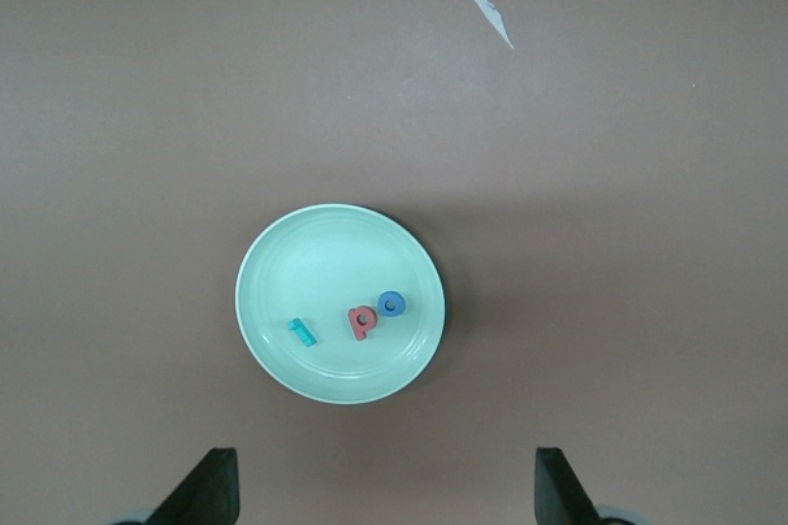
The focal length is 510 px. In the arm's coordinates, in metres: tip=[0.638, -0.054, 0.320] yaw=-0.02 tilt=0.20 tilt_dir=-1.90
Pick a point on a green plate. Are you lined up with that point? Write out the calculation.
Green plate: at (281, 347)
Going straight down, the gripper lands at: (429, 239)
Offset right in the image ≈ -0.149 m
Offset up in the image ≈ -0.106 m
Image right, in the arm's axes = (cos(yaw), sin(yaw)) = (cos(-0.02), sin(-0.02)) = (1.000, -0.020)
Image up, in the arm's axes = (-sin(yaw), cos(yaw)) = (0.020, 1.000)
Move = offset right × image right + offset up × image up = -0.149 × (1.000, -0.020) + (-0.106) × (0.020, 1.000) = (-0.151, -0.103) m
New position = tip + move = (0.638, -0.054) + (-0.151, -0.103) = (0.487, -0.157) m
Length of the move = √((-0.151)² + (-0.103)²) = 0.183 m
Lined up (within 0.02 m)? 0.183 ≥ 0.02, so no
